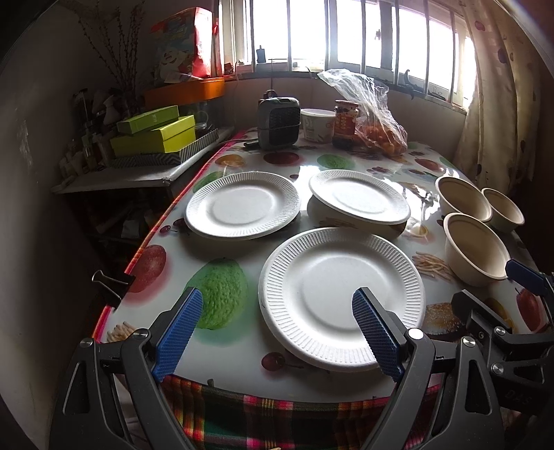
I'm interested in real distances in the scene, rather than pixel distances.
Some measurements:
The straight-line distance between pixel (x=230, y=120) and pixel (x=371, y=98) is five hundred forty-six millimetres.
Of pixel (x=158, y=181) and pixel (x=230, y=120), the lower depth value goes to pixel (x=158, y=181).
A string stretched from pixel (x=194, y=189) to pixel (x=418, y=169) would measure five hundred forty-eight millimetres.
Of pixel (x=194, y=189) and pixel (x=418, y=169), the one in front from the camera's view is pixel (x=194, y=189).
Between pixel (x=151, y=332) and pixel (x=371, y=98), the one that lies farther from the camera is pixel (x=371, y=98).
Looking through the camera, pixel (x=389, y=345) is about sixty-seven millimetres away.
